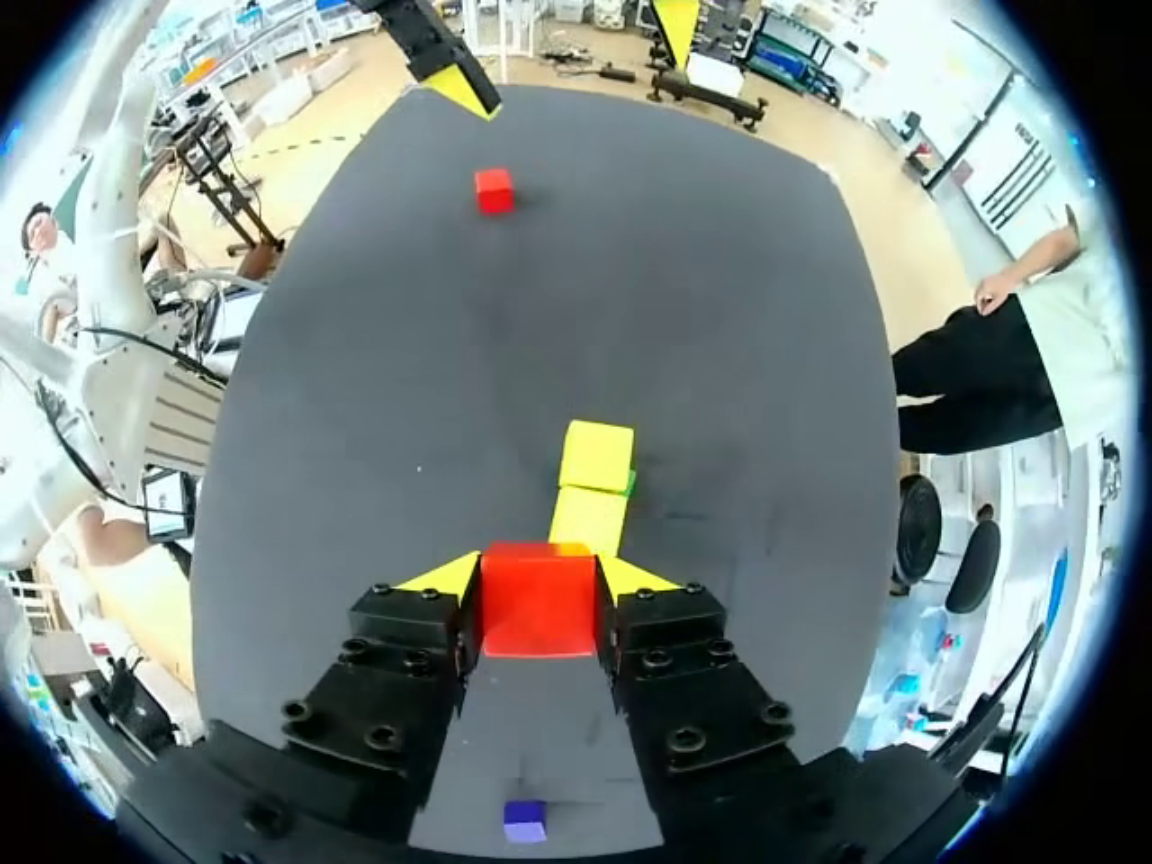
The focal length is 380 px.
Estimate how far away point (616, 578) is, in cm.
8.6
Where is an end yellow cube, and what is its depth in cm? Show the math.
Position in the image: (598, 449)
Endpoints: (564, 452), (630, 462)
Apparent size = √((630 - 564)² + (462 - 452)²) = 67 px
Physical size ≈ 3.1 cm
Distance from the camera = focal length × physical size / apparent size = 380 × 3.1 / 67 = 17.6 cm
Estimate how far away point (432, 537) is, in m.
0.245
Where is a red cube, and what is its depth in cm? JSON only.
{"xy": [494, 180], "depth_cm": 29.1}
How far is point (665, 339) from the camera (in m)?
0.289
